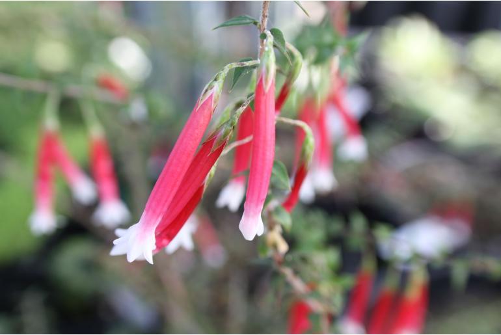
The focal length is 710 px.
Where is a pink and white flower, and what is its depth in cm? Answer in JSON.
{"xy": [170, 177], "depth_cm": 9.2}
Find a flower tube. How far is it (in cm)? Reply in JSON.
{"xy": [260, 144], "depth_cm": 8.9}
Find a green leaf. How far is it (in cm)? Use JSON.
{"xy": [239, 21], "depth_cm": 9.1}
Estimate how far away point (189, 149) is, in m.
0.09
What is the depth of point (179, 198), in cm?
9.4
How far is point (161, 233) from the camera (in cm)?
9.7
